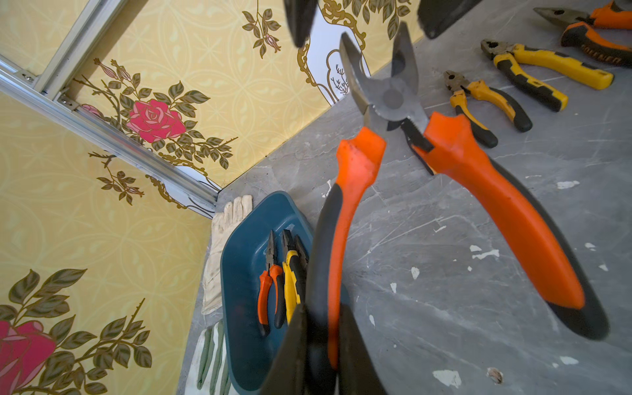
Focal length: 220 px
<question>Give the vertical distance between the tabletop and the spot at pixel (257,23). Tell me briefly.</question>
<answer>Its height is 22.0 cm.</answer>
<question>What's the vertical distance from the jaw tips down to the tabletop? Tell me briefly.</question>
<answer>The drop is 18.9 cm.</answer>
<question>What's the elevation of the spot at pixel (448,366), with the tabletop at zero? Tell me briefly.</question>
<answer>Its height is 0.0 cm.</answer>
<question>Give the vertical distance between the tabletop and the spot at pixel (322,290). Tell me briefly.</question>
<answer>Its height is 20.9 cm.</answer>
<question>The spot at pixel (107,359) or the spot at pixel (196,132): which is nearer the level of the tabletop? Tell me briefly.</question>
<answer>The spot at pixel (107,359) is lower.</answer>
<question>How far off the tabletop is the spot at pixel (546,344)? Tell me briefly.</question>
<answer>Its height is 0.0 cm.</answer>
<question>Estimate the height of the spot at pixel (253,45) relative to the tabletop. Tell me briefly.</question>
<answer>It's 19.9 cm up.</answer>
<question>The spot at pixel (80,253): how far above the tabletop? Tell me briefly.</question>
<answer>Its height is 20.6 cm.</answer>
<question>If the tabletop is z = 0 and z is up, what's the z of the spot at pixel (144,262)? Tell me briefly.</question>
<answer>It's 9.9 cm up.</answer>
